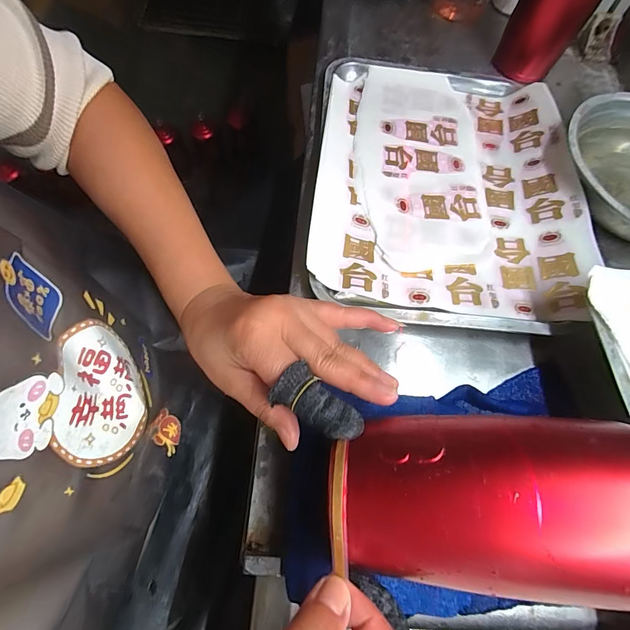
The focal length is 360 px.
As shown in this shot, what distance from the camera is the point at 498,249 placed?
1.173ft

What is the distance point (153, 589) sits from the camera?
0.261m

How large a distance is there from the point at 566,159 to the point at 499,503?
1.215ft

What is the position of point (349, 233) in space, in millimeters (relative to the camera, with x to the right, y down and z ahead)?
(34, -79, 347)

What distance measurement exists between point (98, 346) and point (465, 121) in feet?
1.480

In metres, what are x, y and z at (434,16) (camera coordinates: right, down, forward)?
(0.180, -0.447, 0.530)

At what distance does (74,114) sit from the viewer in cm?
27.3

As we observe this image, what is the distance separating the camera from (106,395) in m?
0.232

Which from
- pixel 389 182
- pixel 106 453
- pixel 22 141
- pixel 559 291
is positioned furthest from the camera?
pixel 389 182

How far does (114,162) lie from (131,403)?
18.5cm

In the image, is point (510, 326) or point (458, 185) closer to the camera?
point (510, 326)

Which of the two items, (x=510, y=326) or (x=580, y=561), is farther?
(x=510, y=326)

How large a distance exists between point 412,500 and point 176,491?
0.605 ft

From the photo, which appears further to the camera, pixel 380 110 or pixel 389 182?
pixel 380 110

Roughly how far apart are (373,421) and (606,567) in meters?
0.119

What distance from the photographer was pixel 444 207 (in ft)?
1.225

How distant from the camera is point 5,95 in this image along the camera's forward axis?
0.756ft

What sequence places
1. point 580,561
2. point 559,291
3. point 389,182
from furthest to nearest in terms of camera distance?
point 389,182, point 559,291, point 580,561

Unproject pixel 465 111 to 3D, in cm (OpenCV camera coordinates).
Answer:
(18.5, -24.9, 43.3)

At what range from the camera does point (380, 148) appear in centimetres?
40.0

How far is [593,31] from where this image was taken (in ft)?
1.642

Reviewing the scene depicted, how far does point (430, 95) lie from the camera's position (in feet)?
1.426

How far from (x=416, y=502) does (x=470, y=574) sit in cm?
3.7
